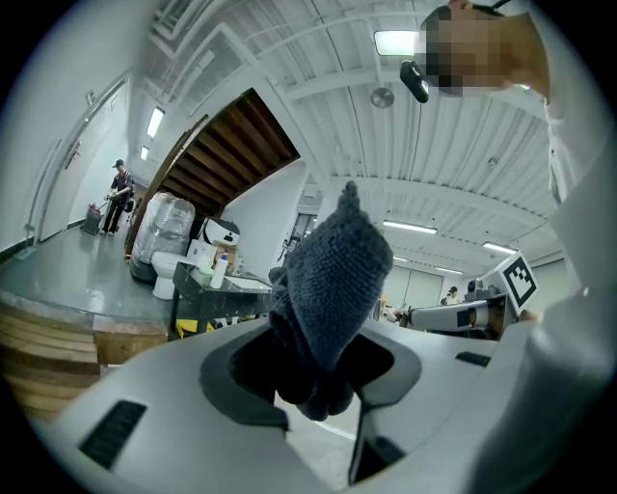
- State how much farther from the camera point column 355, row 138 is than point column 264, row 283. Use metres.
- I'd say 0.34 m.
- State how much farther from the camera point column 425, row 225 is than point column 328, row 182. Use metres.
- I'd say 0.41 m.
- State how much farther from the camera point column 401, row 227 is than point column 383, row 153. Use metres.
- I'd say 1.06 m.
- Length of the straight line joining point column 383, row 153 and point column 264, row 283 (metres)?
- ~2.25 m
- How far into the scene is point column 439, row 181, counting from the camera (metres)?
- Around 1.70 m.
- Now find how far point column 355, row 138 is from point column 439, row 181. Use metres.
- 1.47 m
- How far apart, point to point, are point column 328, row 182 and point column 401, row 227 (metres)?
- It comes to 1.81 m.
